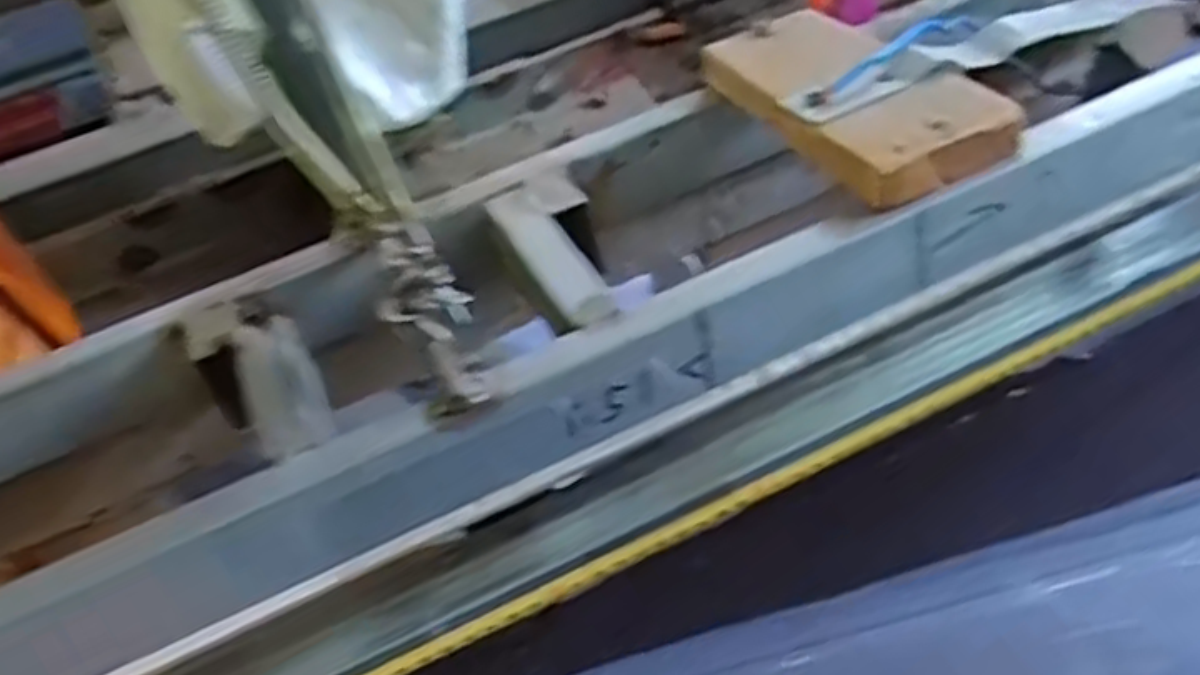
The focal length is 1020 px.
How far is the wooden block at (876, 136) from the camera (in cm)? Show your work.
Edge pixels: (711, 43), (984, 171)
Physical size: about 13.2 cm
Size in the image = sqrt((984 - 711)^2 + (171 - 43)^2) = 302 px
Depth = focal length * physical size / size in the image = 1020 * 13.2 / 302 = 44.6 cm
